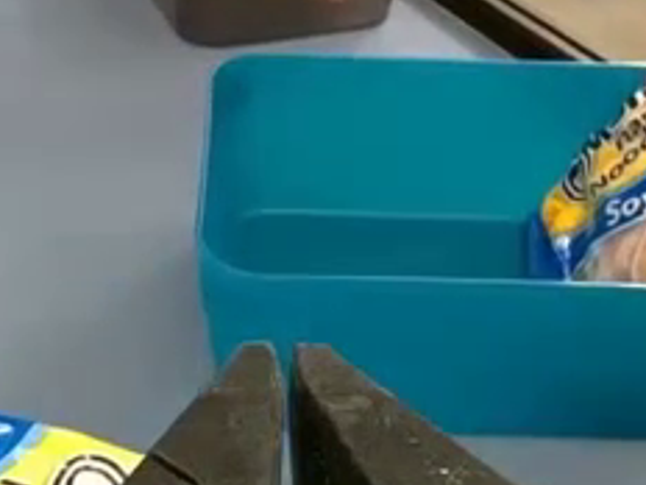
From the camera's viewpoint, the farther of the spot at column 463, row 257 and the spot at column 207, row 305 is the spot at column 463, row 257.
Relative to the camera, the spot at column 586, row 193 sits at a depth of thirteen inches.
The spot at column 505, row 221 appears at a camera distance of fifteen inches.
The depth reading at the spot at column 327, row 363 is four inches.
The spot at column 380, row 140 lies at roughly fourteen inches from the camera.
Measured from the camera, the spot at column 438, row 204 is fourteen inches away.
